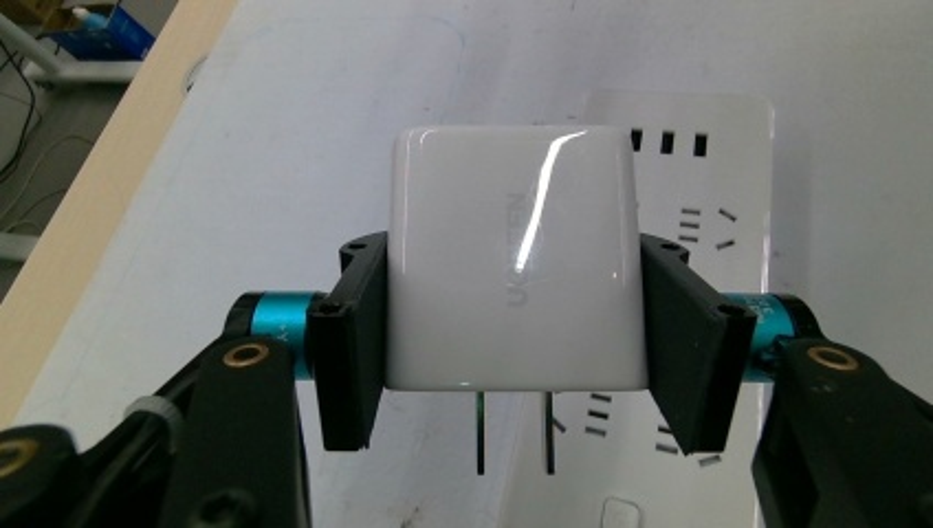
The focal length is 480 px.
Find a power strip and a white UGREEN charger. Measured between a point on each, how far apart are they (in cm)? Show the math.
Power strip: at (626, 482), depth ≈ 17.0 cm
White UGREEN charger: at (516, 265), depth ≈ 9.5 cm
Offset across the image ≈ 9.1 cm
Depth offset = 17.0 − 9.5 = 7.5 cm
Distance = √(offset across the image² + depth offset²) = √(9.1² + 7.5²) = 11.8 cm
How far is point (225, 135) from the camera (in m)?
0.32
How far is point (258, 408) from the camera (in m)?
0.06
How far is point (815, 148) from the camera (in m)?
0.23
